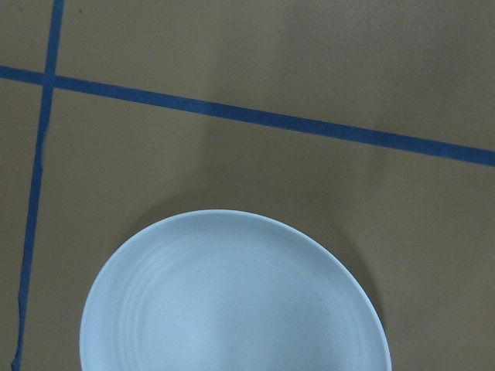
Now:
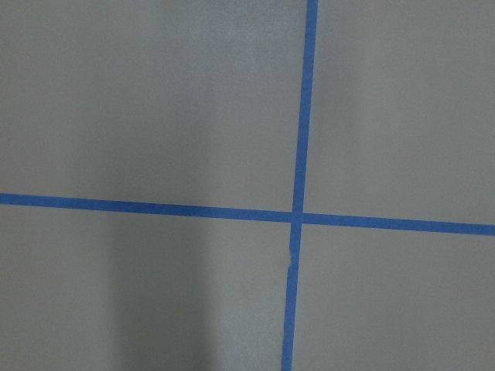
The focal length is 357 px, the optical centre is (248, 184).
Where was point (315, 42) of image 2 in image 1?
out of view
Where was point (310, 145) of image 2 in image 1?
out of view
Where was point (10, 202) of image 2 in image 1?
[208, 113]
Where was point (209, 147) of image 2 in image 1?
[481, 64]
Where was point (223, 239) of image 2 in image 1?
[477, 193]
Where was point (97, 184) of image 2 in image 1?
[316, 100]
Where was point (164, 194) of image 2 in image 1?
[404, 123]
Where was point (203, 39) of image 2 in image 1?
out of view
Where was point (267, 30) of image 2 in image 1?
out of view
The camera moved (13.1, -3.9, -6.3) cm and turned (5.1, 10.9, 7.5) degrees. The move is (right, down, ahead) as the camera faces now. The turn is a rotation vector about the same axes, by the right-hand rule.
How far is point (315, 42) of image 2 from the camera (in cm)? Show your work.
Match in image 1: out of view, so can't triangulate
Depth by eye ≈ 32.8 cm
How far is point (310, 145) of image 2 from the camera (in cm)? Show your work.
Match in image 1: out of view, so can't triangulate
Depth by eye ≈ 32.9 cm
